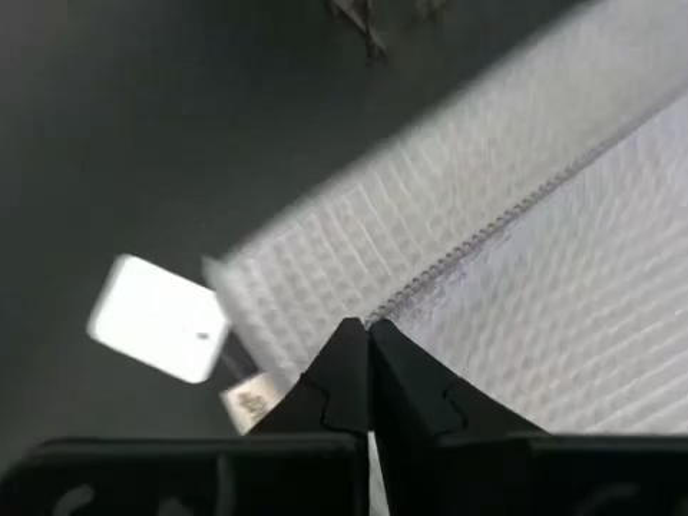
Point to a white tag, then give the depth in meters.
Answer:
(155, 318), 0.175 meters

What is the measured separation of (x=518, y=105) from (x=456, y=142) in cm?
2.7

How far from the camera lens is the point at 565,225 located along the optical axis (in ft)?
0.569

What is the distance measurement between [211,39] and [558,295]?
0.551 ft

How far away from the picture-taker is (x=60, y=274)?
7.02 inches

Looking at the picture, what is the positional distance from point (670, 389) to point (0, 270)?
0.843 feet

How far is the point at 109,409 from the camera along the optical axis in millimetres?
172

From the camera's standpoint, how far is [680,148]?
17.4cm

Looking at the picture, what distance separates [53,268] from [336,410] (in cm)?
16.3

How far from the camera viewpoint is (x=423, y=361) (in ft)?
0.268

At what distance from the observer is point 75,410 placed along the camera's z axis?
173mm

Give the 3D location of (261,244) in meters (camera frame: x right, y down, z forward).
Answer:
(-0.032, -0.005, 0.177)

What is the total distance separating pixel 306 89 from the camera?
0.598ft

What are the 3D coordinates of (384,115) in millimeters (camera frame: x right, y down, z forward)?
(15, -55, 180)

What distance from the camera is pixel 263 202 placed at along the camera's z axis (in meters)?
0.178
